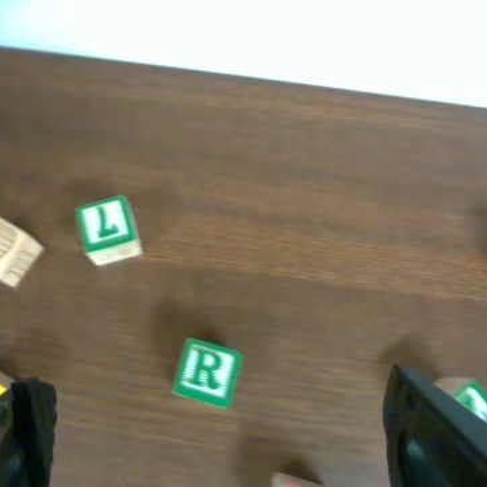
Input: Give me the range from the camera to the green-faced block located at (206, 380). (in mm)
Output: 234 millimetres
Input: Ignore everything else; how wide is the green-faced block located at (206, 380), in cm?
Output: 3 centimetres
